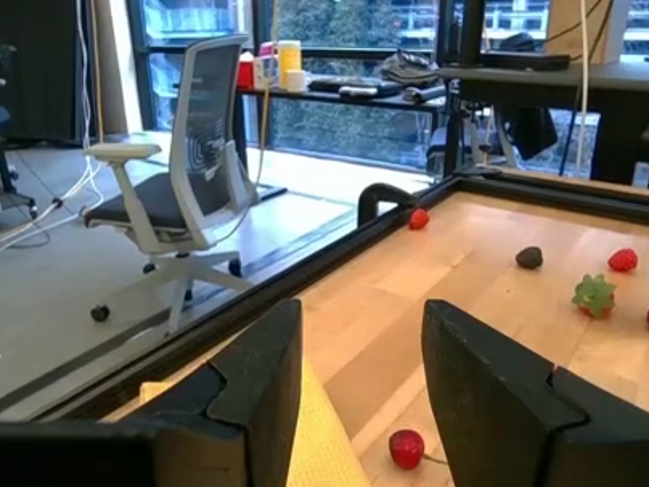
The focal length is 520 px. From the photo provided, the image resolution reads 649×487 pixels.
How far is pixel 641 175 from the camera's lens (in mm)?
1015

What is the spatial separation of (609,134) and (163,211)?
53.87 inches

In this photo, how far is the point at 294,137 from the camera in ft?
13.59

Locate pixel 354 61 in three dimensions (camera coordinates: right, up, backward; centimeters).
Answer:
(21.7, 133.6, -378.5)

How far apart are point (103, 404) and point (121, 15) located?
4583 millimetres

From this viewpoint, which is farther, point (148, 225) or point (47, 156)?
point (47, 156)

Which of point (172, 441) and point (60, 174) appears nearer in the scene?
point (172, 441)

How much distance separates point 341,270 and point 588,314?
244 mm

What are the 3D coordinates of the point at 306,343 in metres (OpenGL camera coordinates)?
(-0.016, -0.084, -0.441)

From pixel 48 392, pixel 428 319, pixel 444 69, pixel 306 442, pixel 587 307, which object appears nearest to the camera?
pixel 428 319

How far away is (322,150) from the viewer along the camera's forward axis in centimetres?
407.2

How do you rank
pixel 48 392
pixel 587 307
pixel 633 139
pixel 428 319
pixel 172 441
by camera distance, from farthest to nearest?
pixel 48 392, pixel 633 139, pixel 587 307, pixel 428 319, pixel 172 441

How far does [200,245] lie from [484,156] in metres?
1.72

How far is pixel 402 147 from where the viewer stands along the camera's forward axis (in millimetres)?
3755

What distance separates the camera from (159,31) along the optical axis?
14.452 feet

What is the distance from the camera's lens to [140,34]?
4.39 metres

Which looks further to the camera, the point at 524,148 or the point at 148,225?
the point at 524,148

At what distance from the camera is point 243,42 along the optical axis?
6.085 feet

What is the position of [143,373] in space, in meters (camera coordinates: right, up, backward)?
(-0.135, -0.097, -0.386)

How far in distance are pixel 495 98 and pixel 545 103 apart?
0.11 m

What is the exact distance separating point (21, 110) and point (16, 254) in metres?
1.84

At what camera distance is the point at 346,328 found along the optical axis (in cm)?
46.2

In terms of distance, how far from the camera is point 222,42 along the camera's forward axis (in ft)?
5.63
